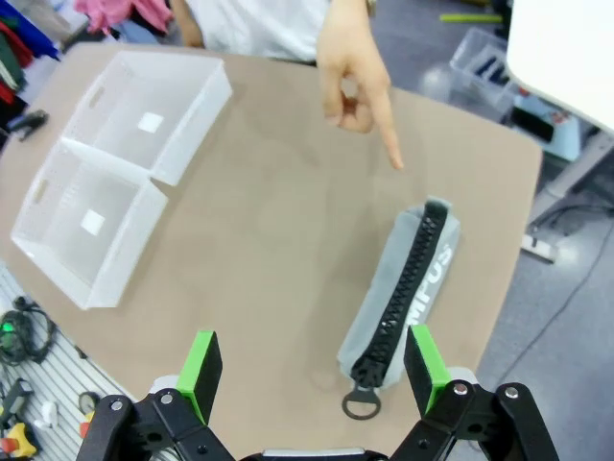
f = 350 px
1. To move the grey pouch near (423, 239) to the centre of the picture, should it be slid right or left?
Left
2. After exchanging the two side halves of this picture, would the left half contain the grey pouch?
Yes
